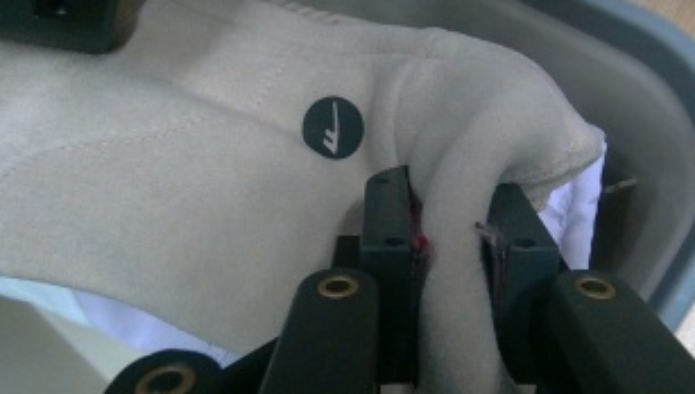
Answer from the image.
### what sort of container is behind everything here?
a grey plastic bin or tub

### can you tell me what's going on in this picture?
a dark gripper is pinching a fold of light grey-beige fabric, with a grey bin and some pale purple cloth around it.

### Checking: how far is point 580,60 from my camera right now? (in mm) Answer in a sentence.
The scene depth at point 580,60 is 122 millimeters.

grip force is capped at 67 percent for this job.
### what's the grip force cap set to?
the grip force is capped at 67 percent.

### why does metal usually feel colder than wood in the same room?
metal conducts heat away from your hand faster than wood does.

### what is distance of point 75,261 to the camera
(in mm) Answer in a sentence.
Point 75,261 appears at a camera distance of 102 millimeters.

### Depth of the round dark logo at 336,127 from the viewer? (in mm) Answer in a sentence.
Seen from the camera, the round dark logo at 336,127 lies at a depth of 113 millimeters.

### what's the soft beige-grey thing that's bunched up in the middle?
a piece of fabric, maybe clothing

